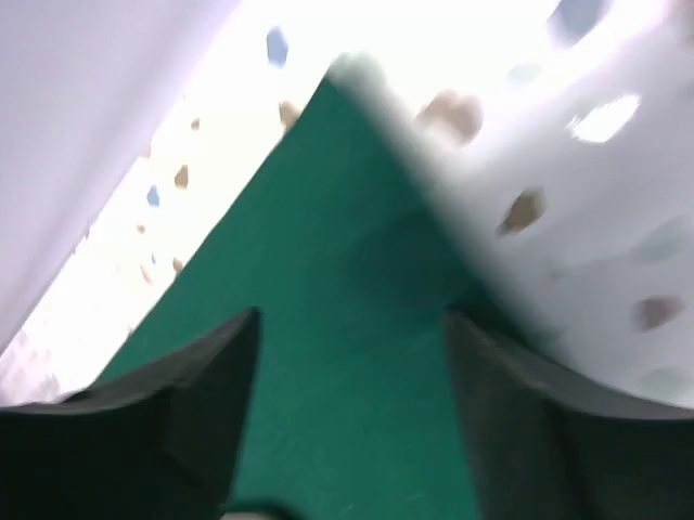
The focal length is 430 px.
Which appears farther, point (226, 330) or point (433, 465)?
point (433, 465)

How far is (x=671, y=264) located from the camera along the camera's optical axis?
0.110m

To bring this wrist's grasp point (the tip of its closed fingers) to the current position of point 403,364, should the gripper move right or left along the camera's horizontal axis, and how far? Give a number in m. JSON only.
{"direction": "right", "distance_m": 0.021}

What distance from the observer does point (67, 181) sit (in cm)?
25.1

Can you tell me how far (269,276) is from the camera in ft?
0.650

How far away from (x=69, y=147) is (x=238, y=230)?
0.110 meters

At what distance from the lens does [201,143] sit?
0.639 feet

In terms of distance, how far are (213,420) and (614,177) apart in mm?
117

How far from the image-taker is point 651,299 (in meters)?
0.115

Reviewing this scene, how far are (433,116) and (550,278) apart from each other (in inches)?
2.40

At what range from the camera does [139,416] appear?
2.58 inches

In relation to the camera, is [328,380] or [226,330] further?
[328,380]

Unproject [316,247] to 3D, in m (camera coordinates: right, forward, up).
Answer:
(-0.016, 0.175, 0.008)

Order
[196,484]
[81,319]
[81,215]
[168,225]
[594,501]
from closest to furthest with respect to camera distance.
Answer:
1. [594,501]
2. [196,484]
3. [168,225]
4. [81,215]
5. [81,319]

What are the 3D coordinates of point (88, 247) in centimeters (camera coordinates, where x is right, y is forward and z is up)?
(-18.9, 29.8, 1.4)

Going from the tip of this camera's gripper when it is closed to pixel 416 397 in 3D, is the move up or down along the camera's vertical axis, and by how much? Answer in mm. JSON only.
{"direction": "down", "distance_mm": 35}

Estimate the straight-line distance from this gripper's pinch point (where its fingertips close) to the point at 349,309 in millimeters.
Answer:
27

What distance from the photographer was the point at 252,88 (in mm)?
167

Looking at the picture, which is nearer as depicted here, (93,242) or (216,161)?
(216,161)

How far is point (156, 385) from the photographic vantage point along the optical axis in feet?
0.265

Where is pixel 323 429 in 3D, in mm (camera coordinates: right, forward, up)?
(-16, 215, -82)

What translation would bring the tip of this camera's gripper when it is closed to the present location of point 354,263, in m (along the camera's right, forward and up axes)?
(0.001, 0.017, 0.019)

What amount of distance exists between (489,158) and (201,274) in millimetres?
166

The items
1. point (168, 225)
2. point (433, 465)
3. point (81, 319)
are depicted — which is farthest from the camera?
point (81, 319)

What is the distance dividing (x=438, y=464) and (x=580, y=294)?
9.8cm

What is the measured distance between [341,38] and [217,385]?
11.4 centimetres

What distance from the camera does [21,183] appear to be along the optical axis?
245 mm
